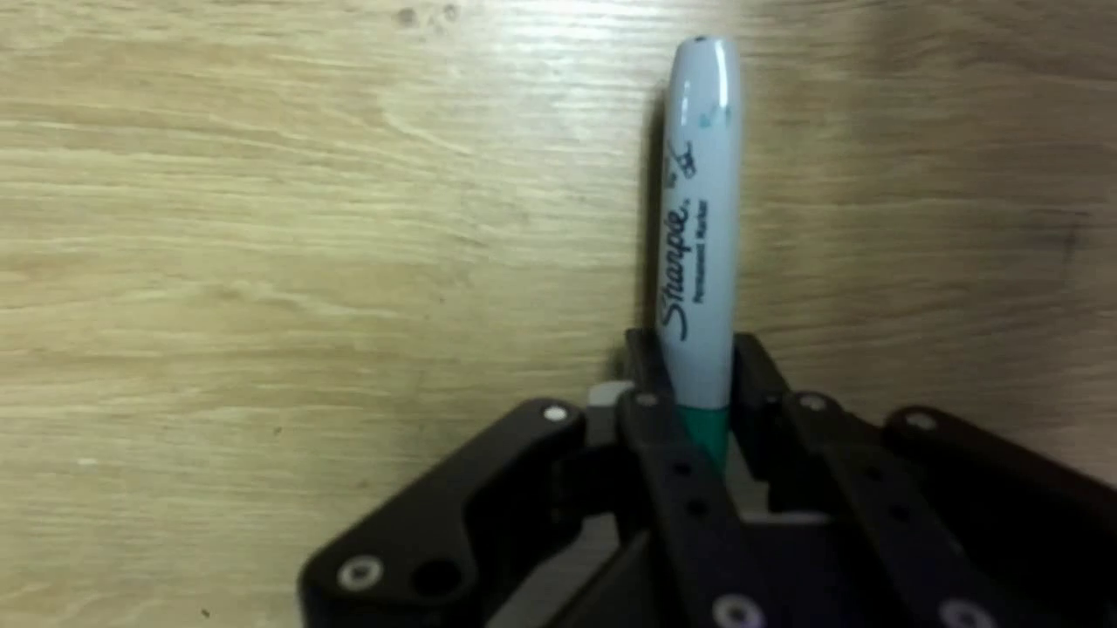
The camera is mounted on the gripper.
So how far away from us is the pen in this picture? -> 149 millimeters
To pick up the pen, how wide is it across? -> 18 millimeters
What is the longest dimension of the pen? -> 86 millimeters
